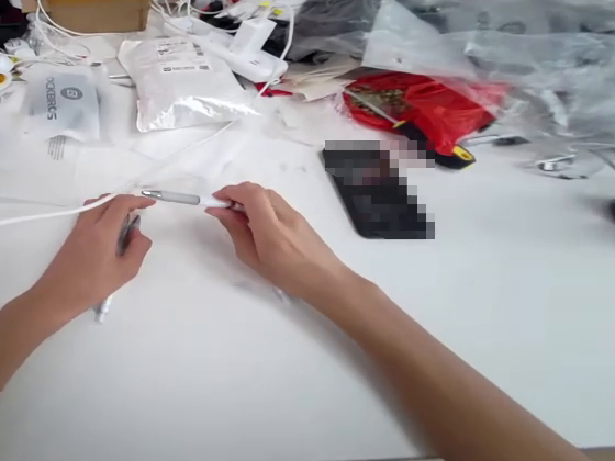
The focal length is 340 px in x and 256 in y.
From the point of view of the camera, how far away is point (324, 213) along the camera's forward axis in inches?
18.71

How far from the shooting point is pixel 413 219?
513mm

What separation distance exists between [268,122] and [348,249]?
247mm

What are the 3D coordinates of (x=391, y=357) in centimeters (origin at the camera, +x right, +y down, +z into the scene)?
(5.2, 12.6, 35.8)

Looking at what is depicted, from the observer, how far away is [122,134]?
39.9 centimetres

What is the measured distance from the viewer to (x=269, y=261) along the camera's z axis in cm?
32.1

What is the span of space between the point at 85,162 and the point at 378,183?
0.37m

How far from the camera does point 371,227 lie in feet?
1.60

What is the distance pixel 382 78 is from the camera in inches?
22.72

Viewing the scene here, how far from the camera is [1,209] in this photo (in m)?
0.29

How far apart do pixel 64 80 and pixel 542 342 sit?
26.50 inches

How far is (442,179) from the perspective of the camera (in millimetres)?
547

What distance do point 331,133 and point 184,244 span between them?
0.32 meters

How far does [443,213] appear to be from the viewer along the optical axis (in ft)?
1.73

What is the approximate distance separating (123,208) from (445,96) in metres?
0.47

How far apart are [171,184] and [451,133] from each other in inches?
13.54

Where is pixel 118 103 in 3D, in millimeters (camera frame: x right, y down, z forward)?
(-241, -232, 410)

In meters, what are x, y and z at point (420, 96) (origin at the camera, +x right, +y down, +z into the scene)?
(0.142, -0.237, 0.541)
